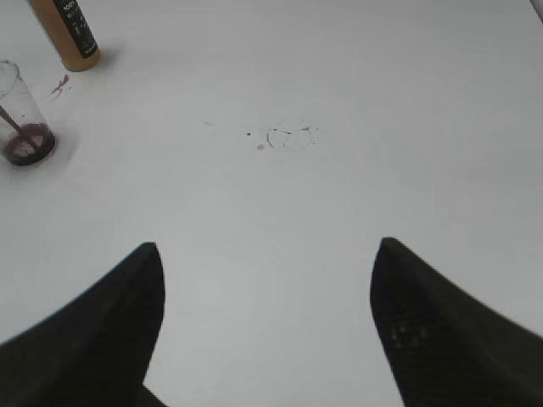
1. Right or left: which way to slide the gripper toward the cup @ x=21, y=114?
left
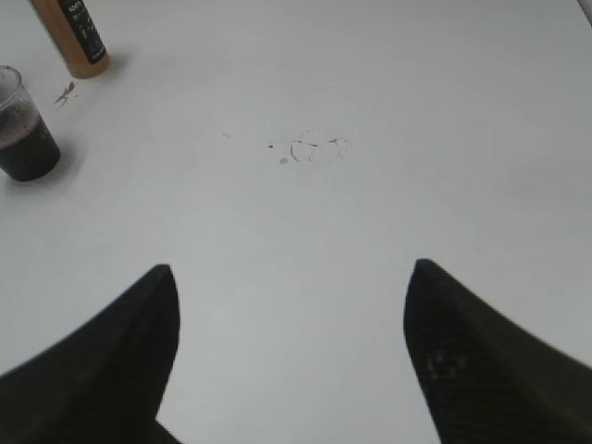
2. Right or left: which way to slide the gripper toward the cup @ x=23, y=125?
left
